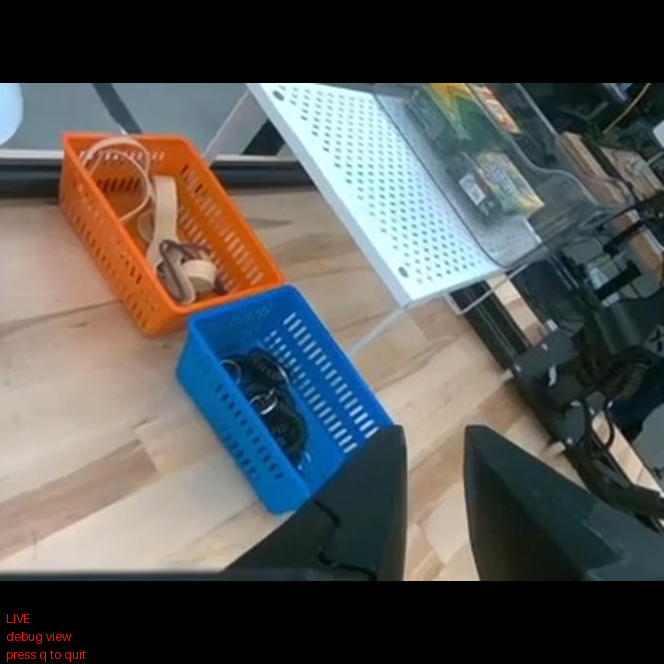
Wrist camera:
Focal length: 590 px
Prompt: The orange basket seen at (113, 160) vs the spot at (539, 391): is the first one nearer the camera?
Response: Yes

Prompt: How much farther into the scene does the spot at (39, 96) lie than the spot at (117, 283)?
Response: 1377 millimeters

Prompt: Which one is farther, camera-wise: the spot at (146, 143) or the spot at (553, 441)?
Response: The spot at (553, 441)

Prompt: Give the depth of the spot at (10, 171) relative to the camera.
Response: 429 millimeters

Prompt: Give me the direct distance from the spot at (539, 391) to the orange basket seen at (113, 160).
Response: 530 millimeters

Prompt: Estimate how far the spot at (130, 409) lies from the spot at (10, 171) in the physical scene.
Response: 187 millimeters

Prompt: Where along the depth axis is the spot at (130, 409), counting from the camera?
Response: 400 millimeters

